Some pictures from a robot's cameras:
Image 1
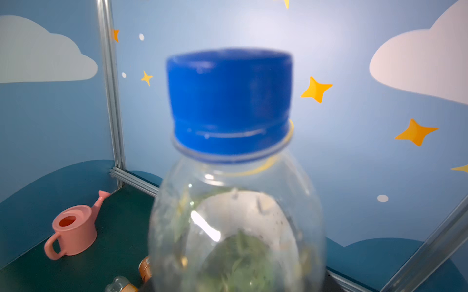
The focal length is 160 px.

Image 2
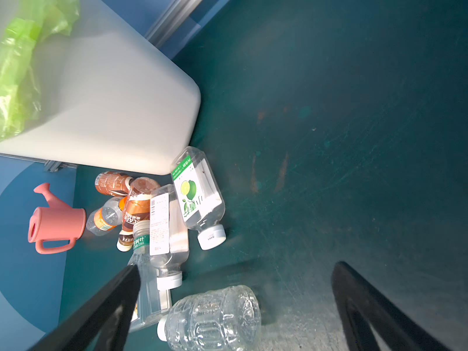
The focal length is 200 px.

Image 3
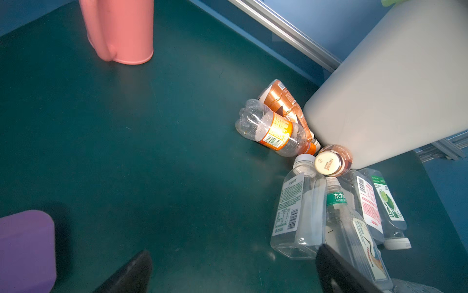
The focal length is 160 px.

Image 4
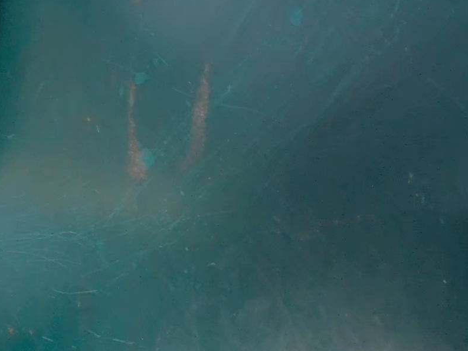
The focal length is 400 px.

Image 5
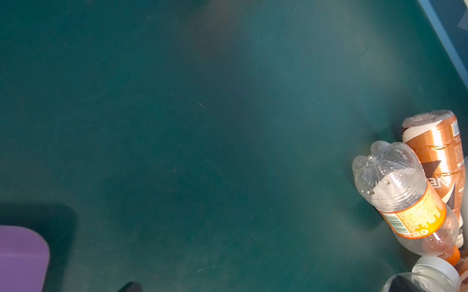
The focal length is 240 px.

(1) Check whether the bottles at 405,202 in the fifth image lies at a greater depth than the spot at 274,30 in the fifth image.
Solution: no
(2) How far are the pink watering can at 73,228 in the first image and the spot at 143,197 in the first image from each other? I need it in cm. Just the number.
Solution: 29.1
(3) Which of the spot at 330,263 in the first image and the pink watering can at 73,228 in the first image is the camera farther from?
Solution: spot at 330,263 in the first image
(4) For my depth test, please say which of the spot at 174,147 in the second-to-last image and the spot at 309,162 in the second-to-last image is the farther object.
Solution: spot at 174,147 in the second-to-last image
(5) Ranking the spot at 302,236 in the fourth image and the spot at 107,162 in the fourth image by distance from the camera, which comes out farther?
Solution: spot at 107,162 in the fourth image
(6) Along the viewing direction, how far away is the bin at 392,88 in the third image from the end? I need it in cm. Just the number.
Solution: 26.6
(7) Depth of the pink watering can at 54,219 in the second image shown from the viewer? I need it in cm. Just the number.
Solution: 58.4
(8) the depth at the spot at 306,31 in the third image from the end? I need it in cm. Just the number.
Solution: 45.1
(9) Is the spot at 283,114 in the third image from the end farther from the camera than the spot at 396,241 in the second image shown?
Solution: yes
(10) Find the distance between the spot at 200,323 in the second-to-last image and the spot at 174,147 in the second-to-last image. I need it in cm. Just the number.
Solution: 8.7
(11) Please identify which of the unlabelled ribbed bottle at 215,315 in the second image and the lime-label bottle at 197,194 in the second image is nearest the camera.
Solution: unlabelled ribbed bottle
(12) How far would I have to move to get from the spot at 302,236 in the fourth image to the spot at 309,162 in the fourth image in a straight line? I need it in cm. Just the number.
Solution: 3.1
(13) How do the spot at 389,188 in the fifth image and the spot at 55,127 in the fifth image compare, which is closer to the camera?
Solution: spot at 55,127 in the fifth image
